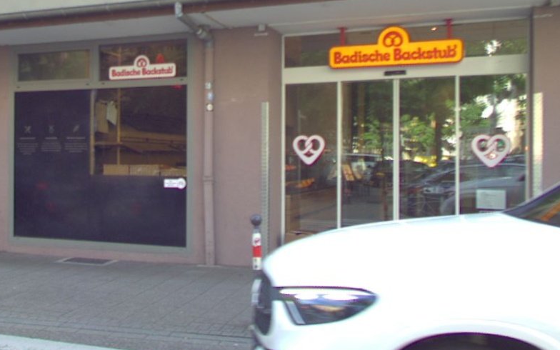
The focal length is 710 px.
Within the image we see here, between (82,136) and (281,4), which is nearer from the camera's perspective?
(281,4)

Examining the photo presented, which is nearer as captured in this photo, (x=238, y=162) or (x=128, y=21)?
(x=128, y=21)

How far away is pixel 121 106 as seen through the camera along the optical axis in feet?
34.3

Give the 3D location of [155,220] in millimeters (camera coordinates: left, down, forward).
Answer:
(1629, 588, 9230)

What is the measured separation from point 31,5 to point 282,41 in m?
3.67

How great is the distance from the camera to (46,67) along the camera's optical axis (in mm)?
11218

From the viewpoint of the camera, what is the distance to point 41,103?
9634mm

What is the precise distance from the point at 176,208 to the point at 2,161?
9.15 ft

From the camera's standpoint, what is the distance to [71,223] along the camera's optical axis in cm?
953

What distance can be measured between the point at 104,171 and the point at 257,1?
3.38 meters

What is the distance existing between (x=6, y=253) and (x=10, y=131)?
1711 mm

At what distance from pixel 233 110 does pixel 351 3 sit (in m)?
1.95

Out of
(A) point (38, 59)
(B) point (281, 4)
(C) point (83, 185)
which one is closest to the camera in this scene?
(B) point (281, 4)

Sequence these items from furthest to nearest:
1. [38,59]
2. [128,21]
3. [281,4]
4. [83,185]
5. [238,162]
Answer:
[38,59], [83,185], [238,162], [128,21], [281,4]

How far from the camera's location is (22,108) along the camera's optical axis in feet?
32.0

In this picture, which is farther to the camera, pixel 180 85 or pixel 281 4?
pixel 180 85

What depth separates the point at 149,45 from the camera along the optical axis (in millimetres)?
9023

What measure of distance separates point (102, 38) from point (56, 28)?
0.83 meters

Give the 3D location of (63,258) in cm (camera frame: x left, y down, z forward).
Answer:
(299, 113, 954)

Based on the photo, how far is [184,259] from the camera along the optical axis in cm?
914

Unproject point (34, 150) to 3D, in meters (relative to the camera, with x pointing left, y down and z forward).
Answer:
(3.46, -0.33, 9.65)

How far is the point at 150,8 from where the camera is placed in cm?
808

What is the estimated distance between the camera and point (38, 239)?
31.9 ft
